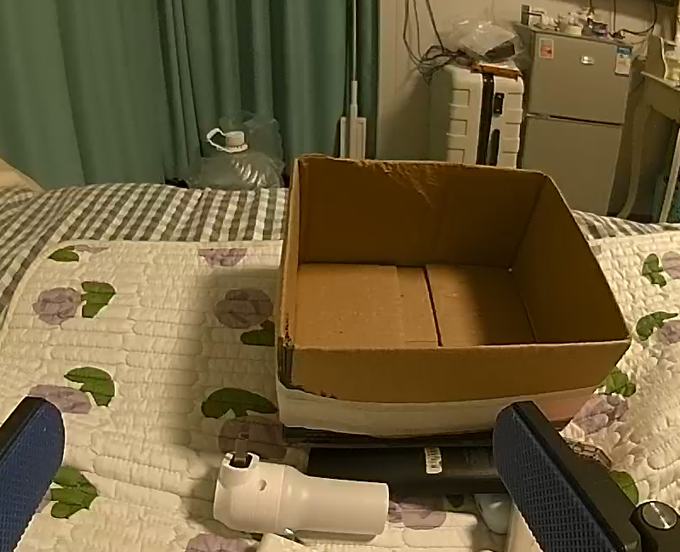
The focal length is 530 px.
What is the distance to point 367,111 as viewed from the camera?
217.8 centimetres

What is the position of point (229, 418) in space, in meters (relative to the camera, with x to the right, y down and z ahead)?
(-0.076, 0.101, 0.354)

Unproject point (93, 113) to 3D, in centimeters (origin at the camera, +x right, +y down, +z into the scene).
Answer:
(-80.4, -53.6, 152.7)

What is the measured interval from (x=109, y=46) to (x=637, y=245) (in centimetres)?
172.3

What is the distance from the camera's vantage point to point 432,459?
1.051 feet

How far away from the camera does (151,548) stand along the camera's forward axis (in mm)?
254

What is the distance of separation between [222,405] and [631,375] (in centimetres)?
33.5

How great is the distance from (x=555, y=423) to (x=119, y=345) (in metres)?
0.337

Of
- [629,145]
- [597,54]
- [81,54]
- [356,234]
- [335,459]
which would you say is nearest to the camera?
[335,459]

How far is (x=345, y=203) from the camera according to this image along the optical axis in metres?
0.422

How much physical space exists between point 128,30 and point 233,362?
177.7 centimetres

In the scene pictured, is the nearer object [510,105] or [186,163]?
[510,105]

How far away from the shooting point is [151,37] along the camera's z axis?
6.300 ft

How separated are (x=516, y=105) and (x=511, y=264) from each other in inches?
54.73

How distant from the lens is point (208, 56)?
2099 mm

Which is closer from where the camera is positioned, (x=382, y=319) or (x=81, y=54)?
(x=382, y=319)

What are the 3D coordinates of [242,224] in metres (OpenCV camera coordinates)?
(-0.100, -0.052, 0.531)

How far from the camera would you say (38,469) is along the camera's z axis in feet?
0.291

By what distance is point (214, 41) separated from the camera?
2.064 metres

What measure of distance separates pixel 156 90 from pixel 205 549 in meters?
2.138

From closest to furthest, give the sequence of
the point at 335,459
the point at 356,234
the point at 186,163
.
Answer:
the point at 335,459, the point at 356,234, the point at 186,163

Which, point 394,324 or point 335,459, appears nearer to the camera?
point 335,459

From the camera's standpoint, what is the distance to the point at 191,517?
0.282m
